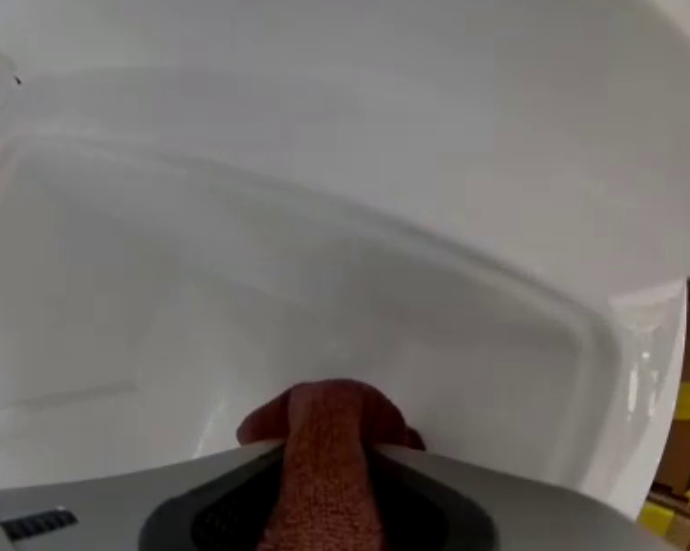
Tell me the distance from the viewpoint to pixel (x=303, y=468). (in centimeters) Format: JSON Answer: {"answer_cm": 7.2}
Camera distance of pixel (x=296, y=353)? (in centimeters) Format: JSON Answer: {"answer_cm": 19.7}
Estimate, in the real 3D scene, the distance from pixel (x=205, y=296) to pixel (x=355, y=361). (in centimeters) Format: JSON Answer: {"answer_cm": 12.7}
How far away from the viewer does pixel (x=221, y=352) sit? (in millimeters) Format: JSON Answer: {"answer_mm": 193}
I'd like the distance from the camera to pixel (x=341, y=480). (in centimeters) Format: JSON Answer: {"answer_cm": 7.0}
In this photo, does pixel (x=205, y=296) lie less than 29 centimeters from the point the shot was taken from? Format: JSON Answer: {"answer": true}
